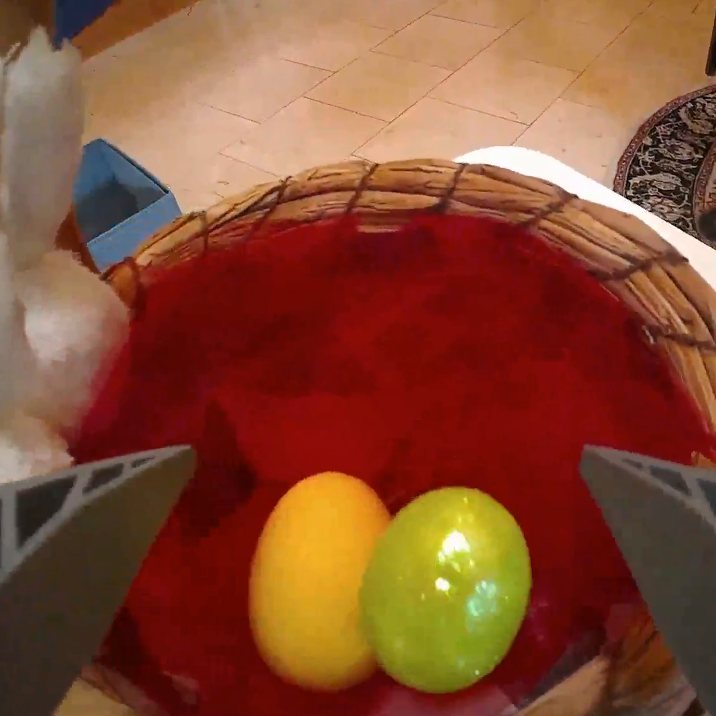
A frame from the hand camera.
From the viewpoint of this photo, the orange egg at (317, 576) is 5 inches away.
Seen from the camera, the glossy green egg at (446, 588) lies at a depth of 4 inches.
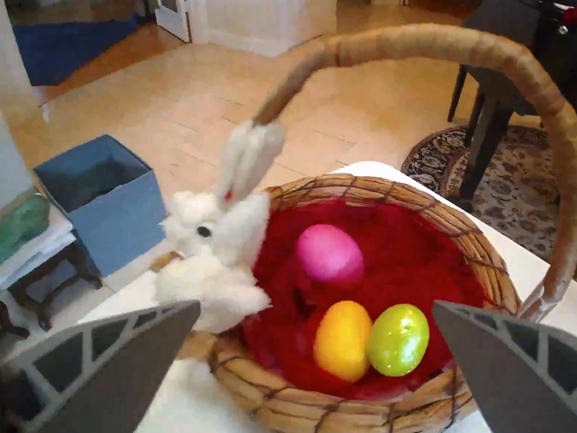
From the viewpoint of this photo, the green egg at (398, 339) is 8 inches away.
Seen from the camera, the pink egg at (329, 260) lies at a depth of 10 inches.
